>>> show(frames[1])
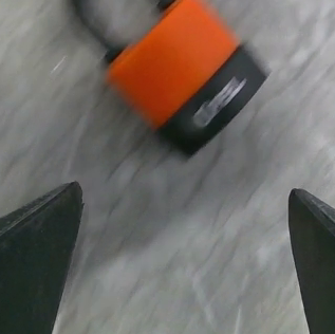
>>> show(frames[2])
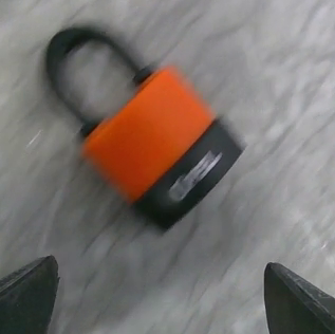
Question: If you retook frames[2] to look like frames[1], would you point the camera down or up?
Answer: down

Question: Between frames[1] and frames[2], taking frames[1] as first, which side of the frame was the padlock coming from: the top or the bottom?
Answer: the top

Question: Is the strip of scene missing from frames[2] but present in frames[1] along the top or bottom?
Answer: bottom

